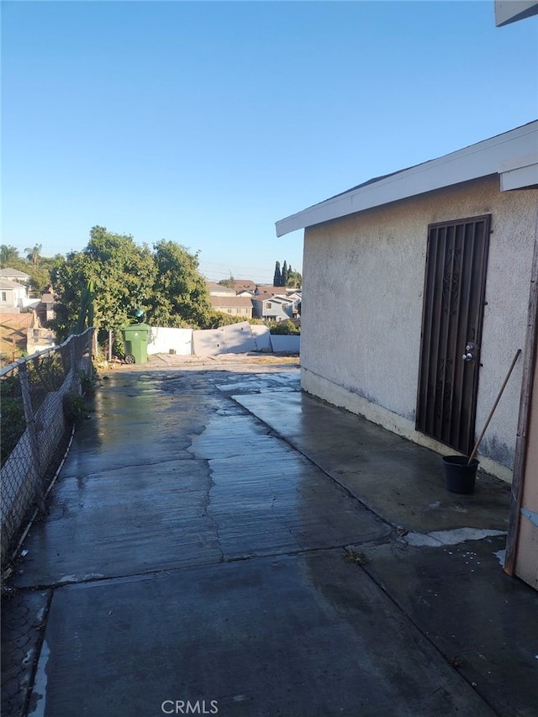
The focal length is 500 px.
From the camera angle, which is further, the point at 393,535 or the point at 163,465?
the point at 163,465

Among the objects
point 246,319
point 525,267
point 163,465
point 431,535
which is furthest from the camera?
point 246,319

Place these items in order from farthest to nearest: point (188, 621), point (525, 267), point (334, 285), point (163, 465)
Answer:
point (334, 285)
point (163, 465)
point (525, 267)
point (188, 621)

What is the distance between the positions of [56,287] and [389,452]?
1909cm

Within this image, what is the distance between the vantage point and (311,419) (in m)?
7.24

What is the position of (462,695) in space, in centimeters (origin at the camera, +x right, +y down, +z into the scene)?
(83, 144, 212)

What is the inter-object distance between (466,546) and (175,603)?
6.48ft

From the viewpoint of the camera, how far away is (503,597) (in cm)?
280

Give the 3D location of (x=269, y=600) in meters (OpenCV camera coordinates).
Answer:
(0.00, 1.35, 2.78)

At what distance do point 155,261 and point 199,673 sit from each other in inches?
839

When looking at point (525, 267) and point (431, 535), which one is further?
point (525, 267)

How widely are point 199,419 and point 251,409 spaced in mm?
986

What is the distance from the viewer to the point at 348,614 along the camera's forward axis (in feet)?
8.77

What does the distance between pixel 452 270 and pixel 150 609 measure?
4.27 meters

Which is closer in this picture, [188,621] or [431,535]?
[188,621]

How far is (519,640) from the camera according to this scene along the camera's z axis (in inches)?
96.6

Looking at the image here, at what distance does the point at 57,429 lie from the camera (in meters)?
5.84

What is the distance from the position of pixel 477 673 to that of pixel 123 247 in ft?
67.4

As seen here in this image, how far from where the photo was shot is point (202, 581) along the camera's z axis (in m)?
2.96

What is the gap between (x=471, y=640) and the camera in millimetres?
2461

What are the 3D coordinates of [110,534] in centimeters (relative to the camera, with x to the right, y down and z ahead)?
(-113, 126, 356)

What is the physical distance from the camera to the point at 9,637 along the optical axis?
2453 millimetres

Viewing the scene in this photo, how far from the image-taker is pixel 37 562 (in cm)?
315
